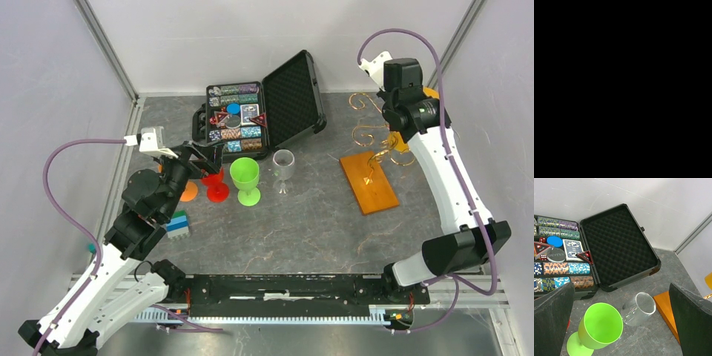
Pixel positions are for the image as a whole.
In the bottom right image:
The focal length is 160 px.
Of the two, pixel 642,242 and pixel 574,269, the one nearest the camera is pixel 574,269.
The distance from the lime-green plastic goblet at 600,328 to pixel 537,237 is 35.2 cm.
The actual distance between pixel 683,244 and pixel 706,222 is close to 18.3 cm.
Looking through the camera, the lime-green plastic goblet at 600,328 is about 38.0 cm away.
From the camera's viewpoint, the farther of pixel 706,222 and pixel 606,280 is pixel 706,222.
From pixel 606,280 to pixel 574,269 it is 10.8 cm.
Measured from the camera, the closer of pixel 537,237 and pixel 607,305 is pixel 607,305.
